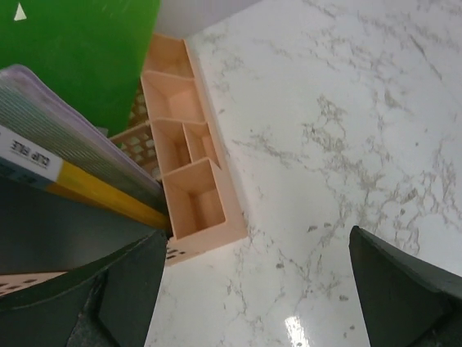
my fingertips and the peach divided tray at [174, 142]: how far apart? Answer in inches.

Approximately 13.0in

